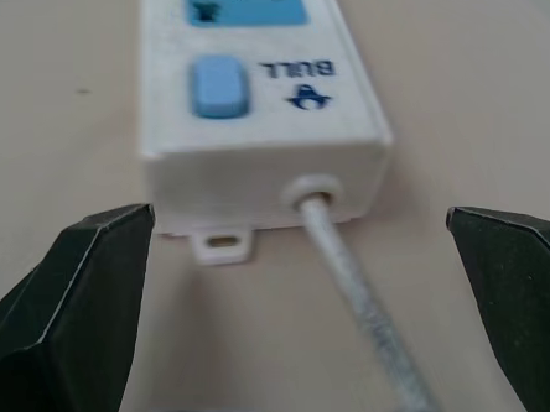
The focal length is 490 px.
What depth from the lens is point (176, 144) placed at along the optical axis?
10.1 centimetres

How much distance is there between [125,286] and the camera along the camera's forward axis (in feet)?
0.277

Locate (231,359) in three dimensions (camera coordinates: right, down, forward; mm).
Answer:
(-10, 33, 108)

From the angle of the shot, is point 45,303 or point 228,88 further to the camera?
point 228,88

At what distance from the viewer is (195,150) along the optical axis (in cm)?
10.1

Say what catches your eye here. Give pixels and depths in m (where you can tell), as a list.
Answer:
- strip [258, 61]: 0.118 m
- thin cable [358, 296]

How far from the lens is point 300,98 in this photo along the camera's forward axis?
0.366ft

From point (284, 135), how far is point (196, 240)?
0.120 feet

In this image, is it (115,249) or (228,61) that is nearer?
(115,249)

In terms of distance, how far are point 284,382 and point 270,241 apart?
0.037m

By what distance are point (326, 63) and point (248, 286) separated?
5.8 cm

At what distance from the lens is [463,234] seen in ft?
0.319

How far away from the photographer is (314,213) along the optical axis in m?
0.118

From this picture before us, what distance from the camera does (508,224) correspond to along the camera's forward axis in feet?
0.269

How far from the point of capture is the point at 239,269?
0.123m

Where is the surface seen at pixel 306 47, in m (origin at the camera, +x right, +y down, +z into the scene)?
(0.008, -0.041, 0.123)

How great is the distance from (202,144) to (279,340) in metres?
0.047

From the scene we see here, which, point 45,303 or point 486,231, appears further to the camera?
point 486,231
